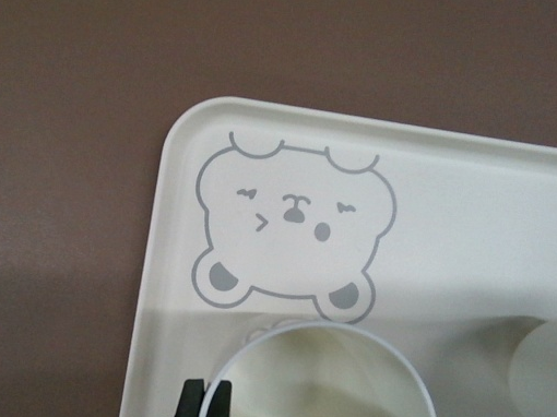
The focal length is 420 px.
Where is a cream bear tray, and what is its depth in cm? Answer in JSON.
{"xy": [429, 238], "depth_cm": 21.7}
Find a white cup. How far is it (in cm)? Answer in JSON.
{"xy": [324, 381], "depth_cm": 21.2}
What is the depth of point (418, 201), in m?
0.218
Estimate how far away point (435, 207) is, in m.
0.218
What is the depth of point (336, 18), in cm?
22.6
